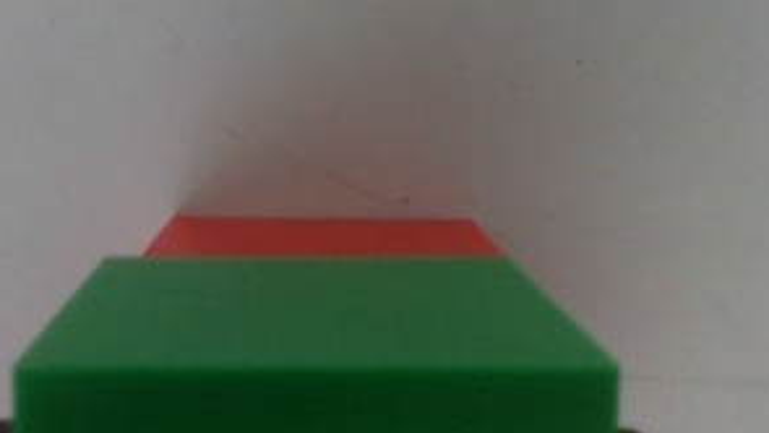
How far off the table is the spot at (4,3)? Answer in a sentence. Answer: It's 0.0 cm up.
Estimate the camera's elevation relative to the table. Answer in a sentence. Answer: It's 18.6 cm up.
